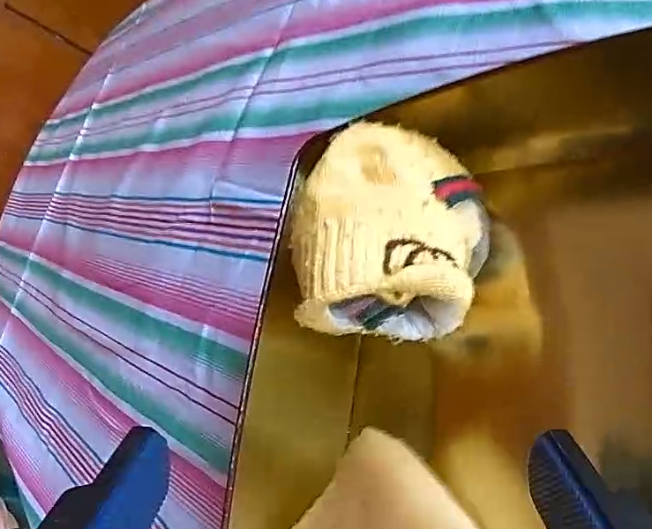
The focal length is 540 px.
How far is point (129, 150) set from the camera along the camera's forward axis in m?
0.444

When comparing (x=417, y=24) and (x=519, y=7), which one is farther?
(x=417, y=24)

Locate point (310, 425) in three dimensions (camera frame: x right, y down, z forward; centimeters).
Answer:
(-0.6, 5.6, 18.4)

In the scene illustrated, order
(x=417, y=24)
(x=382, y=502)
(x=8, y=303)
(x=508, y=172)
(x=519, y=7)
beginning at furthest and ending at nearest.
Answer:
(x=8, y=303)
(x=417, y=24)
(x=519, y=7)
(x=508, y=172)
(x=382, y=502)

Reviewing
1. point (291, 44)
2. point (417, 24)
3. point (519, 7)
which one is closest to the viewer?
point (519, 7)

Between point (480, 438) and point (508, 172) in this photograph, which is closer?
point (480, 438)

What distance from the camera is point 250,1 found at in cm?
38.5

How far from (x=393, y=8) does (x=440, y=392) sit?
0.201 metres

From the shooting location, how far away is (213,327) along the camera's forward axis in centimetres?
27.9

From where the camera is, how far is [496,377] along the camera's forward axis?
169 mm

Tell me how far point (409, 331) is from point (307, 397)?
0.146 ft

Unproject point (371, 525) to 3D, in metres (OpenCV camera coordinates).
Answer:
(0.012, 0.072, 0.138)

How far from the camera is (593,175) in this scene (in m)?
0.166

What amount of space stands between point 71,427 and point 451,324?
1.022 feet

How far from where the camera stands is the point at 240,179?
0.305 meters

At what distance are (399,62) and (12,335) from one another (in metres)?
0.485

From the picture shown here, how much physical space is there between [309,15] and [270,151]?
0.101 m

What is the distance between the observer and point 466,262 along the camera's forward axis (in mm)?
157

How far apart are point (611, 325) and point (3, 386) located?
1.785ft

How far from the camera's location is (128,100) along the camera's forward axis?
1.625 feet

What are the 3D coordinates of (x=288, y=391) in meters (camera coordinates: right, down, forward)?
(-0.013, 0.042, 0.178)

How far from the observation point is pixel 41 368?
16.81 inches

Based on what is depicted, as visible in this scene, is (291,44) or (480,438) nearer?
(480,438)
